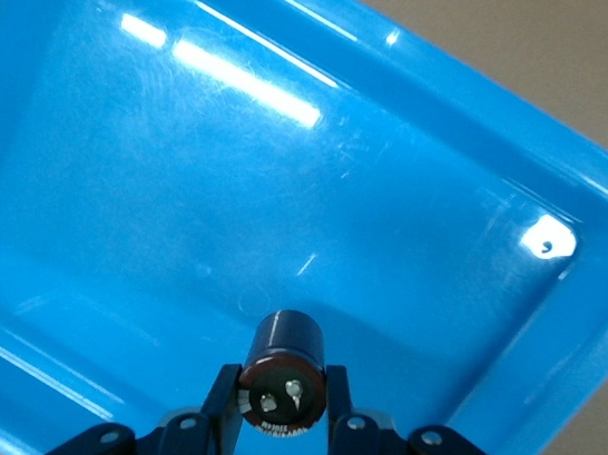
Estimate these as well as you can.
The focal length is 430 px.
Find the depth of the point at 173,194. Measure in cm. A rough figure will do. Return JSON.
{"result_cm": 21}
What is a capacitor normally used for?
It stores and releases electrical energy in a circuit.
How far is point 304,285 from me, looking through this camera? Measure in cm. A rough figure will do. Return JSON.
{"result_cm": 21}
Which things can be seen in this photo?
Blue tray, capacitor, black gripper fingers, brownish surface
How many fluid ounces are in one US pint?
There are 16 US fluid ounces in one US pint.
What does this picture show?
A black gripper holds a dark cylindrical capacitor with two metal terminals over a shiny blue plastic tray.
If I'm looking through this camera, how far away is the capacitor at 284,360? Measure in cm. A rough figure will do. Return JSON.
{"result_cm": 15}
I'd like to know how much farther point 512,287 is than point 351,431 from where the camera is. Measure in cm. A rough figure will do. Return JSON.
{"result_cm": 8}
